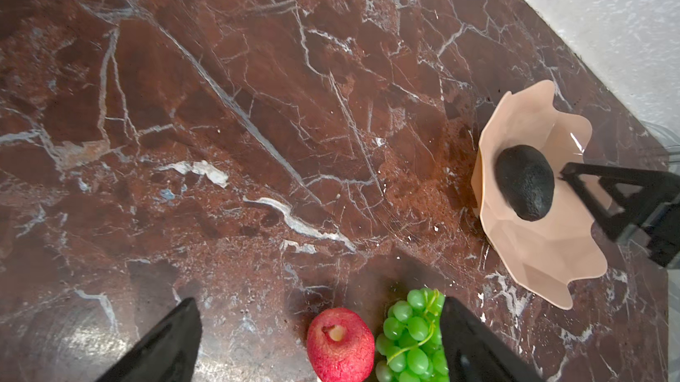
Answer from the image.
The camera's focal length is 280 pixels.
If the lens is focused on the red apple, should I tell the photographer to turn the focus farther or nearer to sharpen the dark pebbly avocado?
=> Farther
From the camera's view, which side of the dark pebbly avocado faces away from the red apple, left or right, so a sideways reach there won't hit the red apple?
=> Right
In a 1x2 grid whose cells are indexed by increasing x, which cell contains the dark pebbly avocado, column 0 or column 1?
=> Column 1
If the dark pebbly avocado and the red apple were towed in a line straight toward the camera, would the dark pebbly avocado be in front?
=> No
